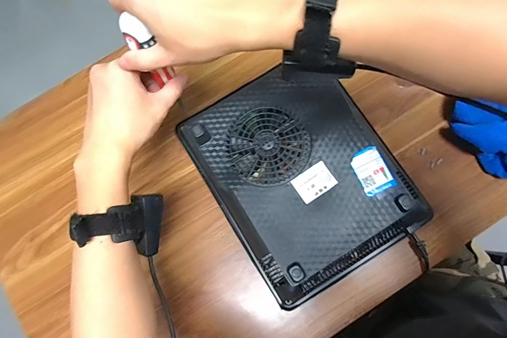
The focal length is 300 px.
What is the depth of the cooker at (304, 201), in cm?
45.2
